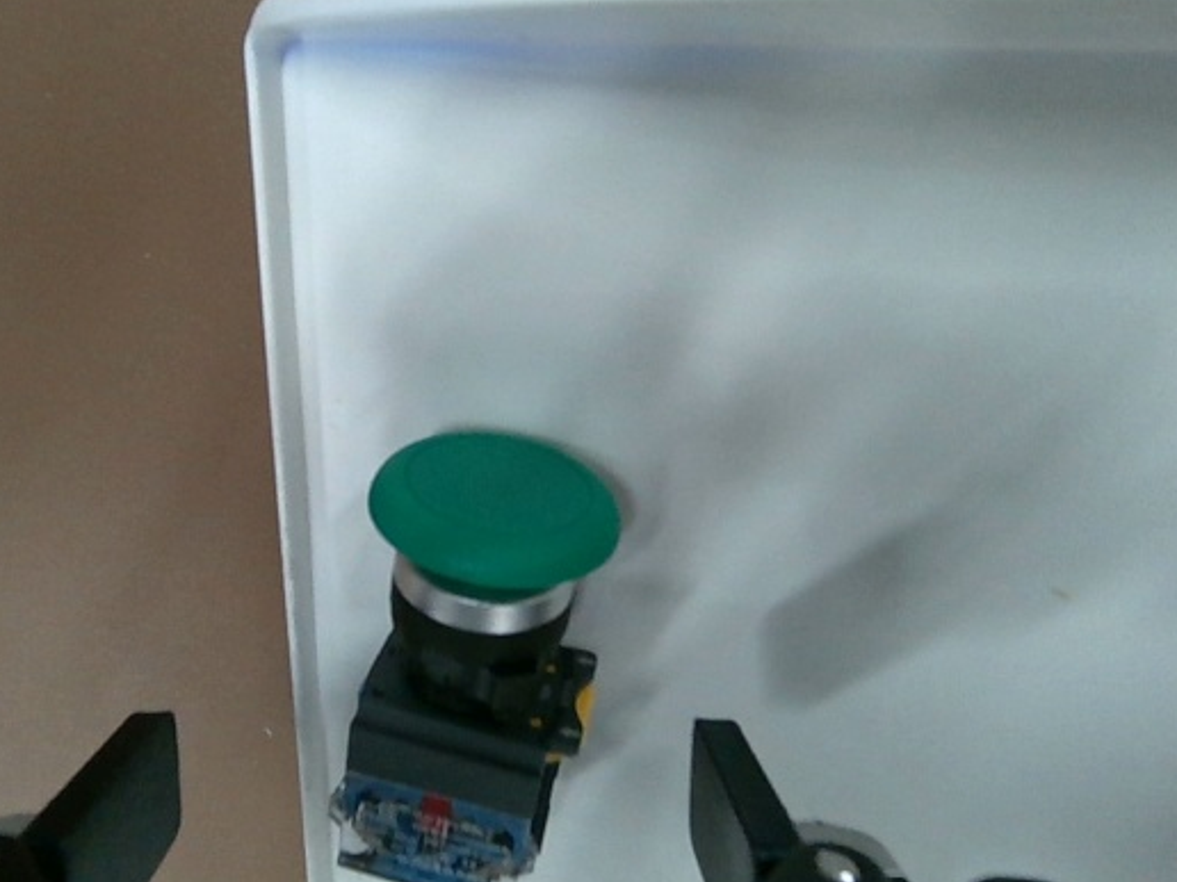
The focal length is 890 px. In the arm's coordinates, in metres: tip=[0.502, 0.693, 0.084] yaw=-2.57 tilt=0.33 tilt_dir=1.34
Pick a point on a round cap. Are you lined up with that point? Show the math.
Round cap: at (498, 513)
Spot straight below the gripper: (480, 653)
Error right in the image ≈ 0.001 m
Error up in the image ≈ 0.027 m
Image right, in the arm's axes = (cos(yaw), sin(yaw)) = (cos(-2.57), sin(-2.57)) = (-0.841, -0.541)
Image up, in the arm's axes = (-sin(yaw), cos(yaw)) = (0.541, -0.841)
Move = error right × image right + error up × image up = 0.001 × (-0.841, -0.541) + 0.027 × (0.541, -0.841) = (0.014, -0.023) m
Goal = tip + move = (0.502, 0.693) + (0.014, -0.023) = (0.516, 0.670) m
Length of the move = √(0.014² + (-0.023)²) = 0.027 m
Lined up (within 0.02 m)? 0.027 ≥ 0.02, so no
